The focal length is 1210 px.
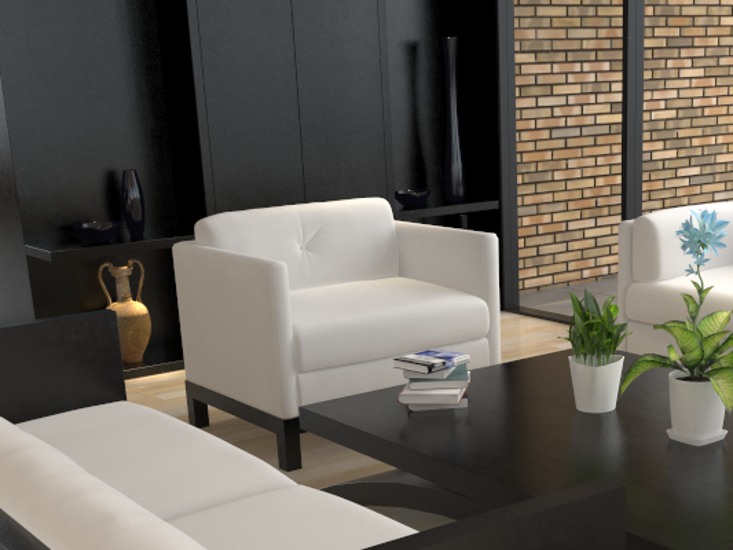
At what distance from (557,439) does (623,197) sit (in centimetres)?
301

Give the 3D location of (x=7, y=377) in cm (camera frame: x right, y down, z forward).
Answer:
(-95, 27, 328)

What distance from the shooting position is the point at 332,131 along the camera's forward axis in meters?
6.33

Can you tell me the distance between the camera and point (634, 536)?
2608mm

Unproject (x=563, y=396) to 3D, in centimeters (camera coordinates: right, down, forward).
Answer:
(62, 38, 380)

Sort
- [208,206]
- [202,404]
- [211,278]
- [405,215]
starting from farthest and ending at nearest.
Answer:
1. [405,215]
2. [208,206]
3. [202,404]
4. [211,278]

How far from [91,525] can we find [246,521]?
0.81 metres

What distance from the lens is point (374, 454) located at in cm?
350

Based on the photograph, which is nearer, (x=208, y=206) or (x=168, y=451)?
(x=168, y=451)

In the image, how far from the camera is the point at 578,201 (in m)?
6.51

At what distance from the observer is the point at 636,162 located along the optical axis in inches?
241

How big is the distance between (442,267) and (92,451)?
2.28 metres

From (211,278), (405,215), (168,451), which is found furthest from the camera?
(405,215)

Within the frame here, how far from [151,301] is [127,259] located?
0.82ft

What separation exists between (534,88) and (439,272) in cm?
209

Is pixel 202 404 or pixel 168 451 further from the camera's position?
pixel 202 404

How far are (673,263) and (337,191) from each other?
211cm

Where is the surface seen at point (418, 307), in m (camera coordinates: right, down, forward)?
(0.19, 0.12, 4.55)

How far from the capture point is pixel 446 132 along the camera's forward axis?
282 inches

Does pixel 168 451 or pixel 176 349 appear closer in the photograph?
pixel 168 451

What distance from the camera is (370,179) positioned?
649 centimetres

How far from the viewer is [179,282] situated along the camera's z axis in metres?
4.84

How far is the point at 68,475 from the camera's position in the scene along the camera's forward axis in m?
1.80
